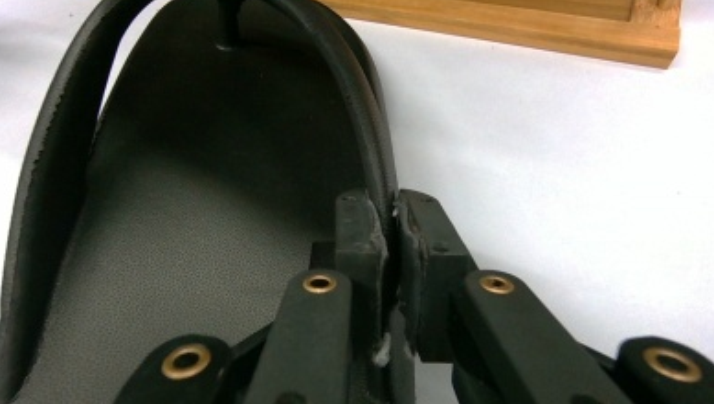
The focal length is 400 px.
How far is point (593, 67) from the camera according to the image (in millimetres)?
193

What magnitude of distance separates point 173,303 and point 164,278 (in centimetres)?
1.1

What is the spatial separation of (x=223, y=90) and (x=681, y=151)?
18.7 cm

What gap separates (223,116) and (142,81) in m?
0.045

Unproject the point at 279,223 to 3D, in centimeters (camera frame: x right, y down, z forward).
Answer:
(-2.5, 0.7, 12.9)

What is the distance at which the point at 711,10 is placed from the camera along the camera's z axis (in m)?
0.210

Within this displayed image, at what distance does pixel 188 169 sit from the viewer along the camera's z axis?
0.483 feet

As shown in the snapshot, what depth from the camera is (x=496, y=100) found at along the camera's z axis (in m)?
0.186

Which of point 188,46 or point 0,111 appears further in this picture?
point 0,111

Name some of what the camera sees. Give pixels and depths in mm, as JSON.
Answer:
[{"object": "sandal", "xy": [169, 252], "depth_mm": 130}]

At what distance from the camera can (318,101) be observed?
0.518ft

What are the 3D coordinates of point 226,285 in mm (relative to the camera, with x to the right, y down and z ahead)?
(-39, 25, 118)

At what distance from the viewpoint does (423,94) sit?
19.4 centimetres

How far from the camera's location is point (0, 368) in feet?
0.347

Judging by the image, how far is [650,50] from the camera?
18.4cm

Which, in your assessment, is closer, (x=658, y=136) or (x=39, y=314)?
(x=39, y=314)

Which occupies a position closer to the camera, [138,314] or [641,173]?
[138,314]
